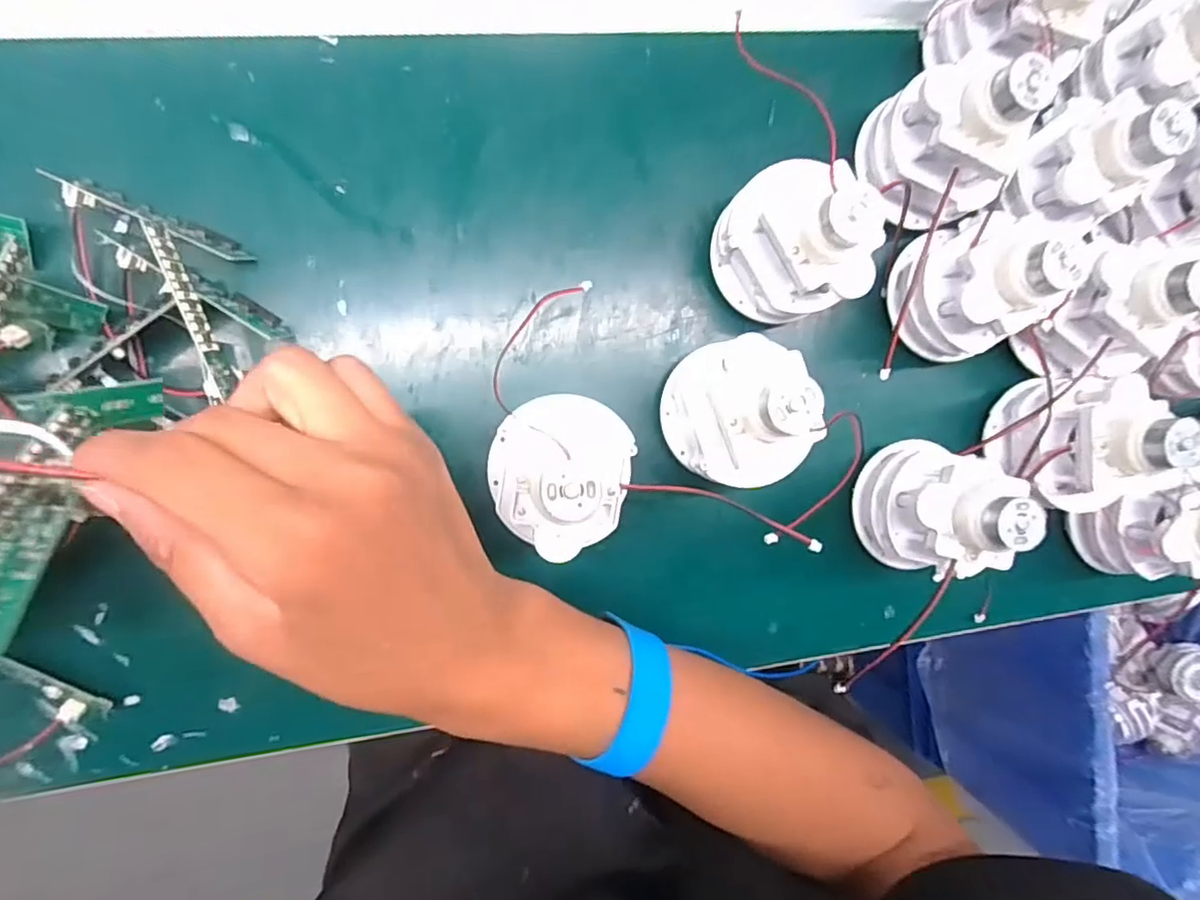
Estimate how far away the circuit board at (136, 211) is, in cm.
27.0
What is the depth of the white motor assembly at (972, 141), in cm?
28.7
